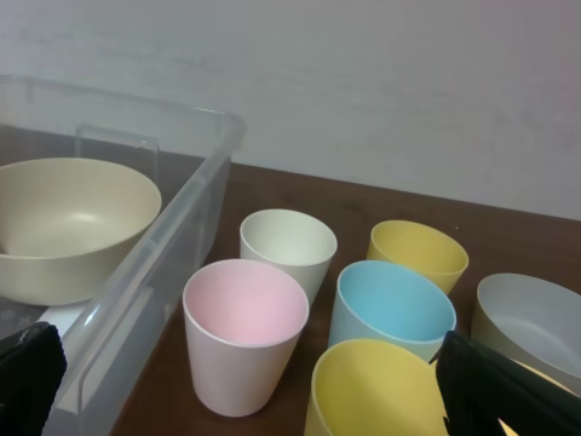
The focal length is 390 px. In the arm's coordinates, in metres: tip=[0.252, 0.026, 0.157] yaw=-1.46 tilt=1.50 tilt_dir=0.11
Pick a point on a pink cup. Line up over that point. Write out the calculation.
Pink cup: at (246, 308)
Spot straight below the gripper: below the picture
Gap right in the picture ≈ 0.008 m
Gap up in the picture ≈ 0.150 m
Picture right, in the arm's axes = (cos(yaw), sin(yaw)) = (cos(-1.46), sin(-1.46)) = (0.111, -0.994)
Picture up, in the arm's axes = (-sin(yaw), cos(yaw)) = (0.994, 0.111)
Move = gap right × picture right + gap up × picture up = 0.008 × (0.111, -0.994) + 0.150 × (0.994, 0.111) = (0.150, 0.009) m
New position = tip + move = (0.252, 0.026) + (0.150, 0.009) = (0.402, 0.035) m
Length of the move = √(0.150² + 0.009²) = 0.150 m
Lined up before moving (within 0.02 m)? 0.150 ≥ 0.02, so no
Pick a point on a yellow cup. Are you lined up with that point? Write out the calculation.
Yellow cup: at (408, 244)
Spot straight below the gripper: below the picture
Gap right in the picture ≈ 0.153 m
Gap up in the picture ≈ 0.232 m
Picture right, in the arm's axes = (cos(yaw), sin(yaw)) = (cos(-1.46), sin(-1.46)) = (0.111, -0.994)
Picture up, in the arm's axes = (-sin(yaw), cos(yaw)) = (0.994, 0.111)
Move = gap right × picture right + gap up × picture up = 0.153 × (0.111, -0.994) + 0.232 × (0.994, 0.111) = (0.248, -0.126) m
New position = tip + move = (0.252, 0.026) + (0.248, -0.126) = (0.500, -0.100) m
Length of the move = √(0.248² + (-0.126)²) = 0.278 m
Lined up (within 0.02 m)? 0.278 ≥ 0.02, so no
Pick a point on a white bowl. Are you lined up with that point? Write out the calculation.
White bowl: at (45, 219)
Spot straight below the gripper: below the picture
Gap right in the picture ≈ -0.186 m
Gap up in the picture ≈ 0.260 m
Picture right, in the arm's axes = (cos(yaw), sin(yaw)) = (cos(-1.46), sin(-1.46)) = (0.111, -0.994)
Picture up, in the arm's axes = (-sin(yaw), cos(yaw)) = (0.994, 0.111)
Move = gap right × picture right + gap up × picture up = -0.186 × (0.111, -0.994) + 0.260 × (0.994, 0.111) = (0.238, 0.214) m
New position = tip + move = (0.252, 0.026) + (0.238, 0.214) = (0.490, 0.240) m
Length of the move = √(0.238² + 0.214²) = 0.320 m
Lined up (within 0.02 m)? 0.320 ≥ 0.02, so no
